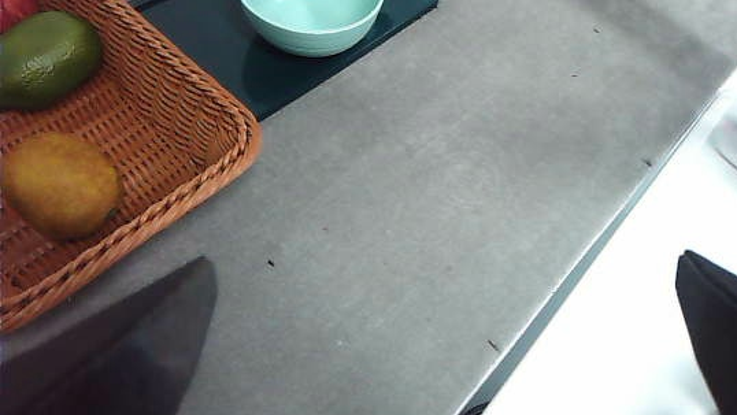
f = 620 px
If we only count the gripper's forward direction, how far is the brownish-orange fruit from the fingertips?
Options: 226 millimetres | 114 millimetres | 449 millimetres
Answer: 226 millimetres
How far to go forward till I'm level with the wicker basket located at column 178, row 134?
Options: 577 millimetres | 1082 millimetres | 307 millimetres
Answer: 307 millimetres
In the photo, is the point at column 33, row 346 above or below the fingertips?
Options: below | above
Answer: below
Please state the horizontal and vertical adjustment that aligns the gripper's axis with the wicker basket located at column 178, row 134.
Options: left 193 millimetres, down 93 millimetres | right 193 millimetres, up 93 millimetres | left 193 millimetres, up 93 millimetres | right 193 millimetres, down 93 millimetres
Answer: left 193 millimetres, down 93 millimetres
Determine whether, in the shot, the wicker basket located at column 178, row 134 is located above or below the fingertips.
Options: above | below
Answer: above
